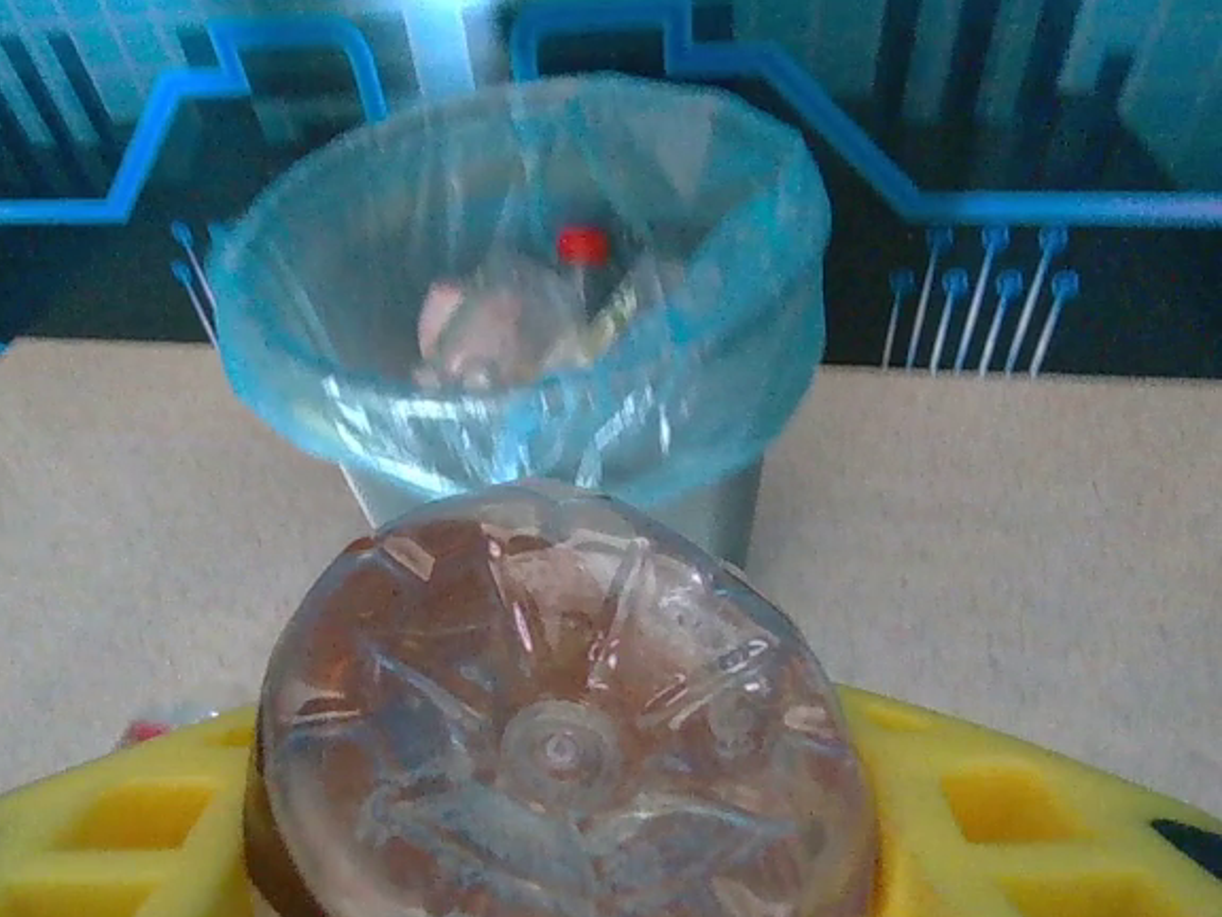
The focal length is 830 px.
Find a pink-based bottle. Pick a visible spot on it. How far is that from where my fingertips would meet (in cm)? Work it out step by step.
Where the fingertips would meet: pixel (558, 735), depth ≈ 9.3 cm
Pink-based bottle: pixel (535, 716), depth ≈ 7.1 cm
Forward = object depth − fingertip depth = 7.1 − 9.3 = -2.2 cm
Right of the fingertips ≈ -0.2 cm
Down from the fingertips ≈ -1.0 cm
Straight-line distance = √(forward² + right² + down²) = √((-2.2)² + (-0.2)² + (-1.0)²) = 2.4 cm
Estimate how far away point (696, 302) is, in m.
0.300
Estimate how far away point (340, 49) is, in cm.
57.4
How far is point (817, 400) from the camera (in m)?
0.656
